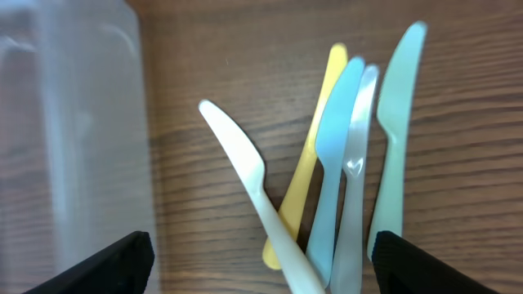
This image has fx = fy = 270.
**Suppose the yellow knife seen at <292, 204> stays put and the green knife seen at <395, 104> is blown away from it. Would the green knife seen at <395, 104> drift to the right in the photo?**
Yes

**If the camera pans left, does the green knife seen at <395, 104> leave the frame later or earlier than whatever is at the centre right now?**
Earlier

